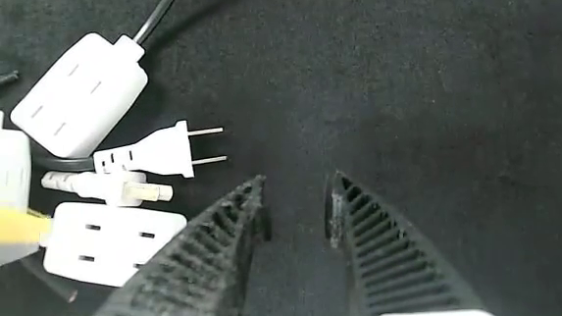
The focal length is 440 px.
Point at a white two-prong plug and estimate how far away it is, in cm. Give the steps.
Pixel: (164, 153)
Opposite edges: (159, 173), (161, 129)
Span in pixels = sqrt((161 - 159)^2 + (173 - 129)^2) = 44 px
Physical span ≈ 1.8 cm
Distance = focal length * physical span / span in pixels = 440 * 1.8 / 44 = 18.0 cm
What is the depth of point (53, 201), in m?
0.191
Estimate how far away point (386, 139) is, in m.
0.200
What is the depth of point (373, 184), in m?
0.197
